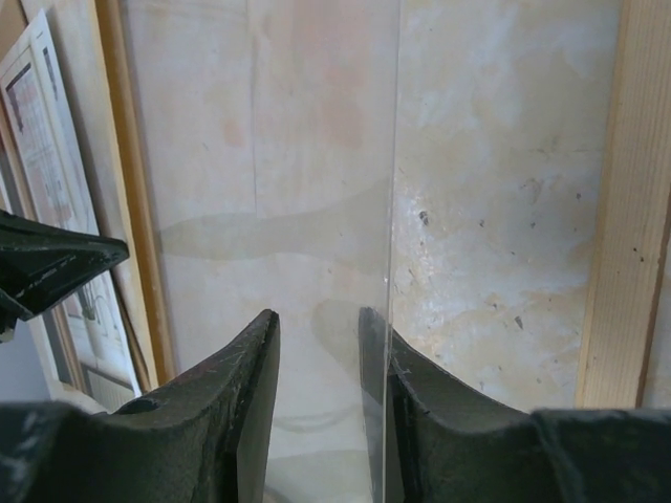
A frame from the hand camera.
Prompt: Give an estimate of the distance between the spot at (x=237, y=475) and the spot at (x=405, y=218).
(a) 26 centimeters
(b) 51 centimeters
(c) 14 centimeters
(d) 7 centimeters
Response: c

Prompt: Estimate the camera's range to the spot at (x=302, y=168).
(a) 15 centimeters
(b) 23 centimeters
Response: b

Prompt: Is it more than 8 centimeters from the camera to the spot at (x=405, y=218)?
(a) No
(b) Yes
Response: b

